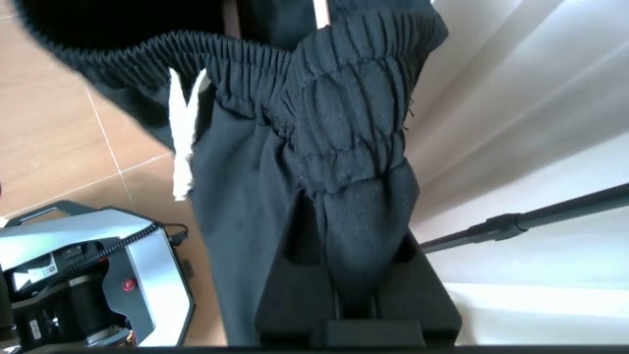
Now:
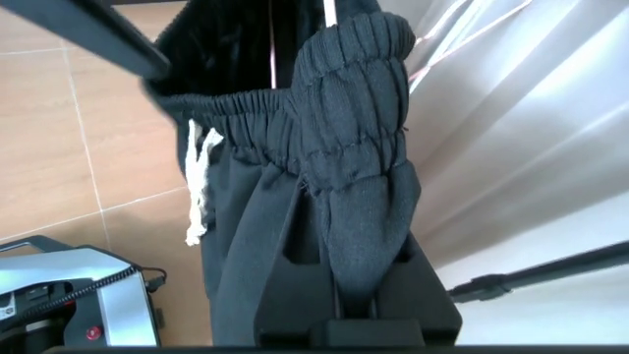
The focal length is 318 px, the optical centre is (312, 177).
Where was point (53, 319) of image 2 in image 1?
[92, 274]
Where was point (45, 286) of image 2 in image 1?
[78, 246]
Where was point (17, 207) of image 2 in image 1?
[41, 175]
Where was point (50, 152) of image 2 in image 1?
[61, 119]
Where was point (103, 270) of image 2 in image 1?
[128, 229]
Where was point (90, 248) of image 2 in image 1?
[113, 209]
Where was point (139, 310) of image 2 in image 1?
[166, 262]
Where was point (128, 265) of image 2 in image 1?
[149, 222]
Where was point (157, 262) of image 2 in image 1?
[178, 218]
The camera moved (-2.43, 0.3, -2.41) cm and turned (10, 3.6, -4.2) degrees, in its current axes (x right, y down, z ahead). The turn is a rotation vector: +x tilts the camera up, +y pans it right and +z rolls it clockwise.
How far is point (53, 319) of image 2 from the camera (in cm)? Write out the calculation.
Same point in image 1: (92, 274)
Lens distortion: small
Corrected for the turn = (92, 274) rotated by (-10, -3.6, 4.2) degrees = (34, 326)
Disparity in x = 34 - 53 = -19 px
Pixels from centre = 34 - 312 = -278 px
Depth = (focal length * move right - pixels from centre * move ahead) / disparity = (318 * (-2.43) - (-278) * (-2.41)) / (-19) = (-772.74 - 669.98) / (-19) = -1442.72 / (-19) = 75.9 cm
